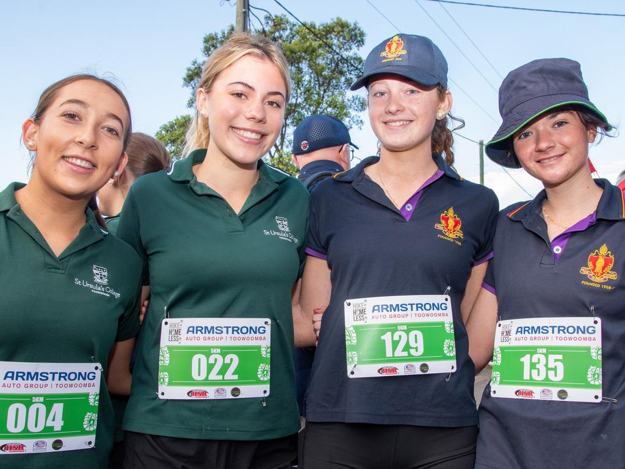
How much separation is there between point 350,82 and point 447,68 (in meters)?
20.9

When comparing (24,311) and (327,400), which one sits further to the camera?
(327,400)

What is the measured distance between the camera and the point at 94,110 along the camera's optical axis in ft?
8.49

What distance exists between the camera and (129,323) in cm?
272

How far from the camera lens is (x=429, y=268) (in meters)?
2.59

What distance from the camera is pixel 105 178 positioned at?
2.62 meters

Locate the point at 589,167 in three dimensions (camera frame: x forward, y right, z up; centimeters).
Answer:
(280, 128, 31)

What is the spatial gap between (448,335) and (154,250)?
1311mm

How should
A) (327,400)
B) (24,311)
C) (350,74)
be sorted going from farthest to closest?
1. (350,74)
2. (327,400)
3. (24,311)

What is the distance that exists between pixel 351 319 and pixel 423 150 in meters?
0.90

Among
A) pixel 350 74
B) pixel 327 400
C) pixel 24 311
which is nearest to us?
pixel 24 311

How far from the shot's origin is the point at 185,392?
8.04 ft

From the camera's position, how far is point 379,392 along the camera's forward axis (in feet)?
8.27

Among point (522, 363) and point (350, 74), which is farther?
point (350, 74)

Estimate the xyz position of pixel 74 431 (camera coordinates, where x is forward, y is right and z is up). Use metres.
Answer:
(2.33, -0.91, -0.76)

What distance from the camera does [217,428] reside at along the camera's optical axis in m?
2.44

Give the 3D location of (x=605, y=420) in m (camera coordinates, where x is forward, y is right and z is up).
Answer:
(2.33, 1.13, -0.71)

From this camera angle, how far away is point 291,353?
2693 mm

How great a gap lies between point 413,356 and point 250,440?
0.76m

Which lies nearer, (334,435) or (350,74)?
(334,435)

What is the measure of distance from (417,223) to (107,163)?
1.37 meters

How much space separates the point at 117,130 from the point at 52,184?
39 centimetres

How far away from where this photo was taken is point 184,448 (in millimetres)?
2430
